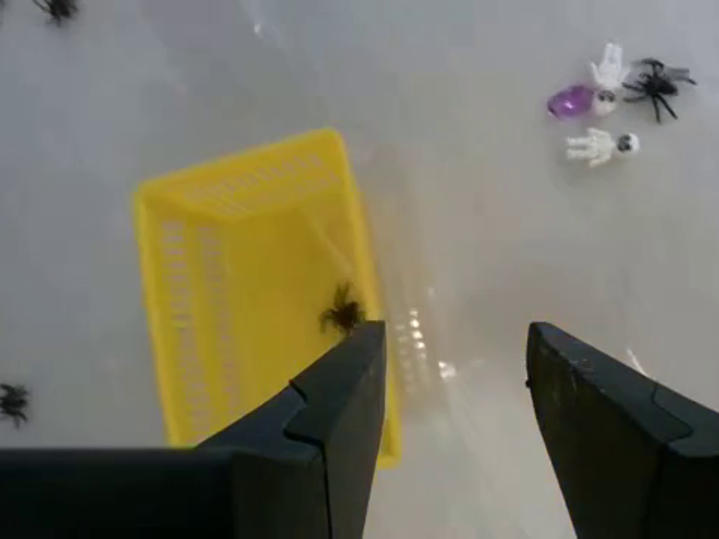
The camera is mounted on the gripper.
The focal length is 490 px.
| the black spider located at <656, 87> left or right of hand | right |
| the black spider located at <656, 87> forward separation from fingertips along the gripper's axis (cm) | 16.5 |
| the yellow basket located at <253, 234> z distance from camera (cm) | 28.5 |
| sideways offset of the yellow basket located at <253, 234> from fingertips (cm) | left by 11.0 |
